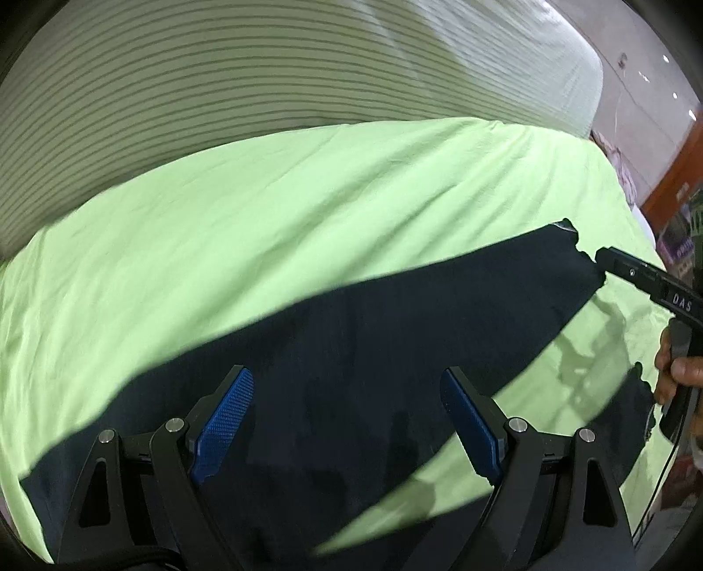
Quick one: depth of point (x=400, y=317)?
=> roughly 18.7cm
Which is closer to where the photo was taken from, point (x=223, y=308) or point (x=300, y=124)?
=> point (x=223, y=308)
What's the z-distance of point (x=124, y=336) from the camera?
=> roughly 15.6cm
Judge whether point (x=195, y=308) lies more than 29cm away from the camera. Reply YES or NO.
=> NO
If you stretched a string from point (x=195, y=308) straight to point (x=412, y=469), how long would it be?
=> roughly 18.3cm
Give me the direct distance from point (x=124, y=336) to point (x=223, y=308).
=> roughly 9.0cm
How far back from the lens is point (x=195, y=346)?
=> roughly 16.1cm
